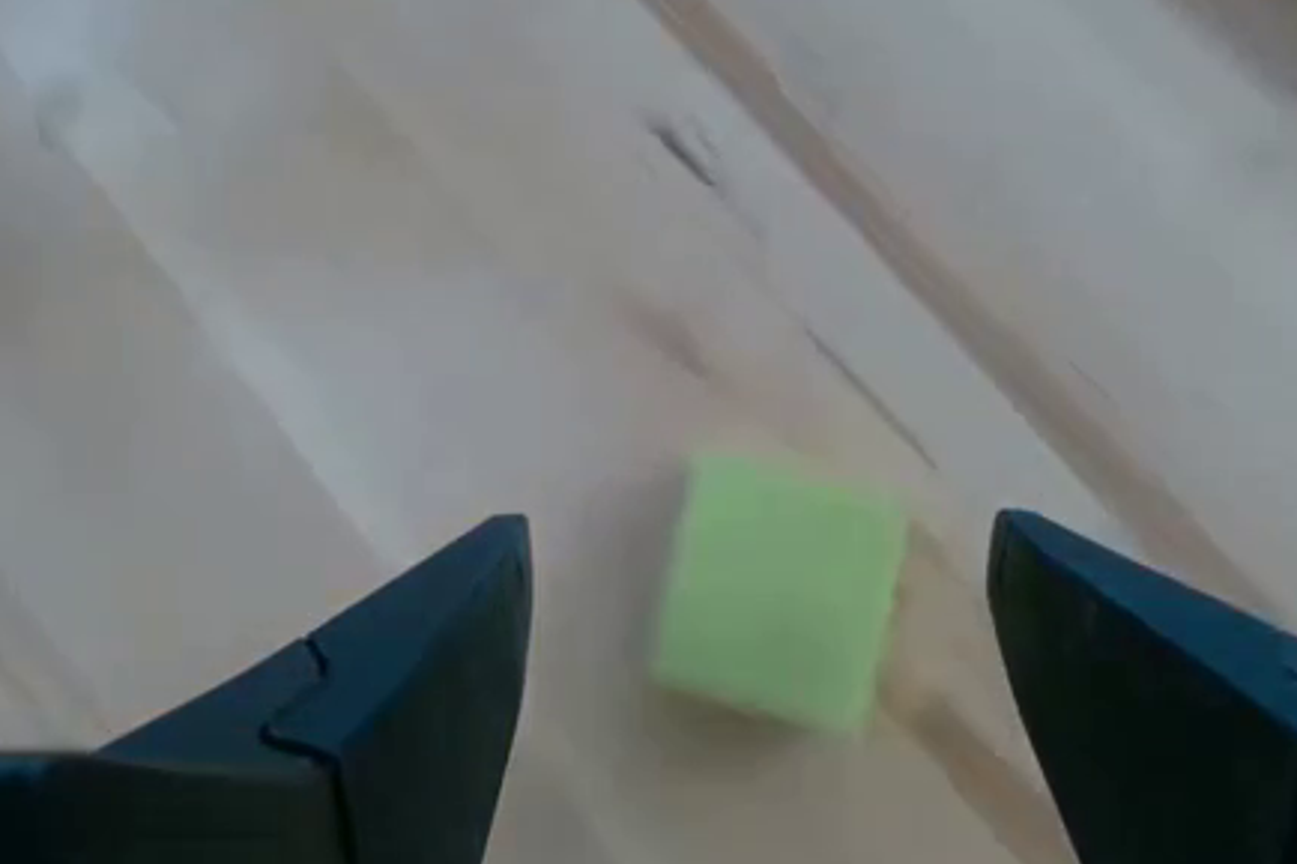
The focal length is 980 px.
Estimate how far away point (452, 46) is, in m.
0.161
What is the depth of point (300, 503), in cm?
14.9
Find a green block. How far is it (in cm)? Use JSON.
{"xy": [790, 545], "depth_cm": 13.0}
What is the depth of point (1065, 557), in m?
0.092
